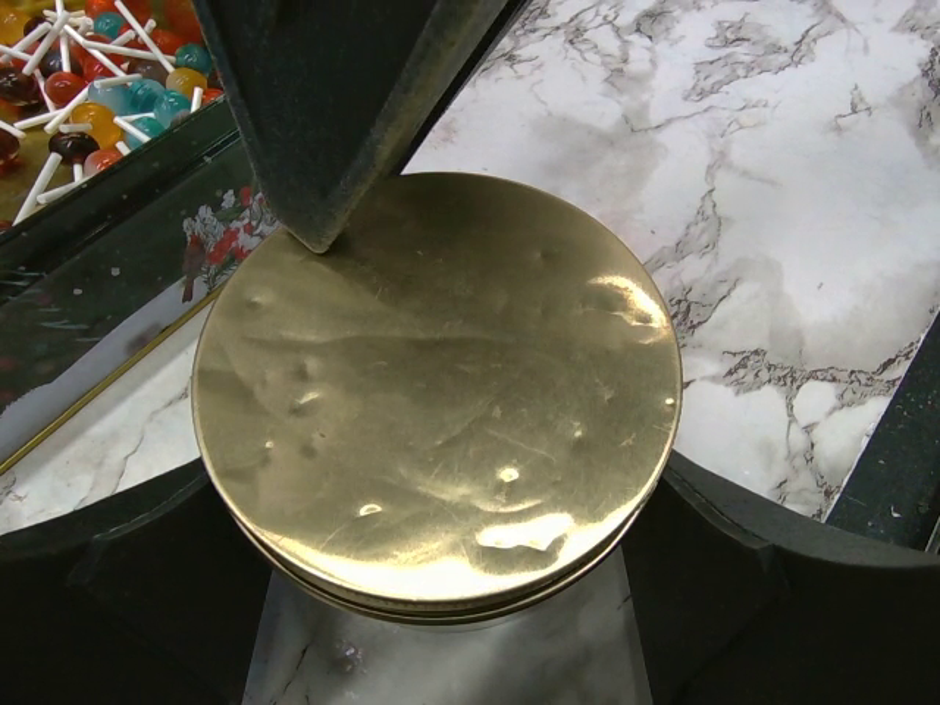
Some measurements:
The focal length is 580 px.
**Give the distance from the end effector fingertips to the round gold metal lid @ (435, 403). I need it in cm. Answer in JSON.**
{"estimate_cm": 6.0}

